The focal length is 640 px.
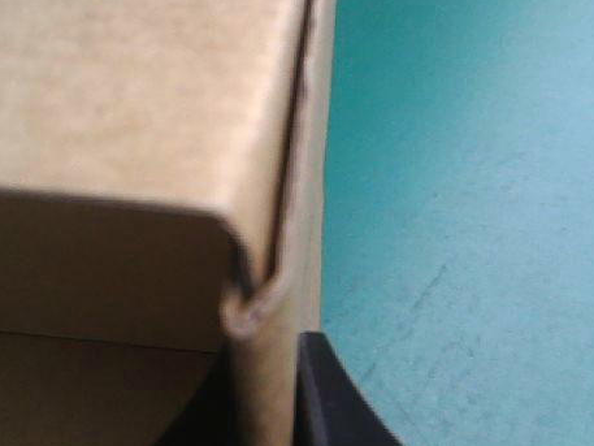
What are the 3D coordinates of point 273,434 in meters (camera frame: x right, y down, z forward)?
(-0.003, 0.028, 0.087)

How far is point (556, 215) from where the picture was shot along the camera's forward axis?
0.909 ft

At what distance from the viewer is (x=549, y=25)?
34.5cm

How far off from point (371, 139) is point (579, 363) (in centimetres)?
12.8

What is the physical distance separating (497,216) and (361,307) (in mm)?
73

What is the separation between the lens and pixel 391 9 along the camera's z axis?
0.35 meters

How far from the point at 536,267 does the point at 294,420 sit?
195mm

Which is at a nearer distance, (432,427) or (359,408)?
(359,408)

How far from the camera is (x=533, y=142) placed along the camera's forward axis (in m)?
0.30

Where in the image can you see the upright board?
(76, 63)

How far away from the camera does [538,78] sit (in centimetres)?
32.3

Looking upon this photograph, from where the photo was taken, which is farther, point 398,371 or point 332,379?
point 398,371

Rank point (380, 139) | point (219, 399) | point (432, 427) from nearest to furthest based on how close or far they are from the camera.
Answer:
point (219, 399) → point (432, 427) → point (380, 139)

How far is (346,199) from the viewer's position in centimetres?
28.3

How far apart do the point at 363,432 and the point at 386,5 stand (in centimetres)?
31.0

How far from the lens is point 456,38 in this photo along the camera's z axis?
0.34m

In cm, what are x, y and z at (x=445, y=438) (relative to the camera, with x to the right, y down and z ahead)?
(5.1, 7.4, 22.6)

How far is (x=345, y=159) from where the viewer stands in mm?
295
